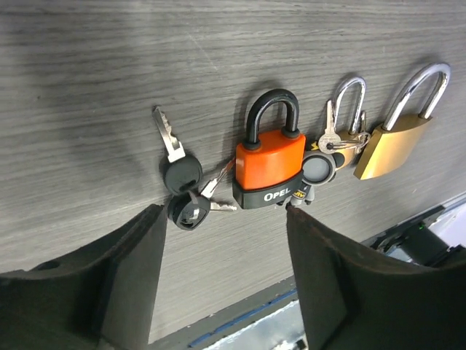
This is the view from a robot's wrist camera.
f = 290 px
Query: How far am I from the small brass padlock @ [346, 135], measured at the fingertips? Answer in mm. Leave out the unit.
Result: 118
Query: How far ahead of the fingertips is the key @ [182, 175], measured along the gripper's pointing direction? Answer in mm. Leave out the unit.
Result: 18
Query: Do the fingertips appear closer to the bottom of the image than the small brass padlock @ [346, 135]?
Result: yes
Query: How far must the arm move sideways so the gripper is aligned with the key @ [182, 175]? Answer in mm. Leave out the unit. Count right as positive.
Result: -24
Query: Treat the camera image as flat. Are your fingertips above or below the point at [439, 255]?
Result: above
